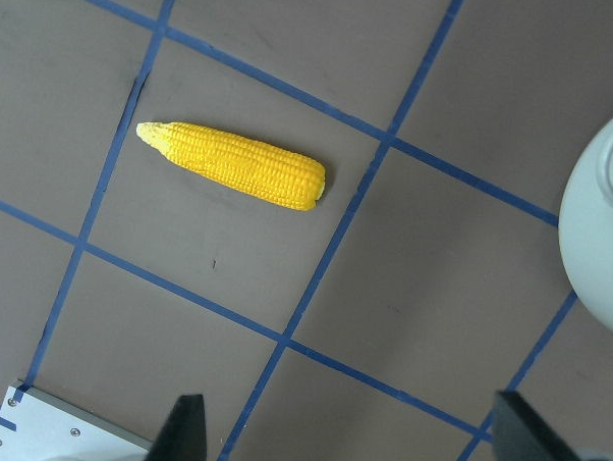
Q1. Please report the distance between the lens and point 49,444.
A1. It's 0.552 metres away.

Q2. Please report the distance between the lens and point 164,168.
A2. It's 0.477 metres away.

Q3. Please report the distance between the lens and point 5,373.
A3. It's 0.548 metres away.

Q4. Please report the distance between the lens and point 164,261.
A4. It's 0.500 metres away.

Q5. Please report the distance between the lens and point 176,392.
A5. It's 0.535 metres away.

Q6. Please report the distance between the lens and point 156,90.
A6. It's 0.460 metres away.

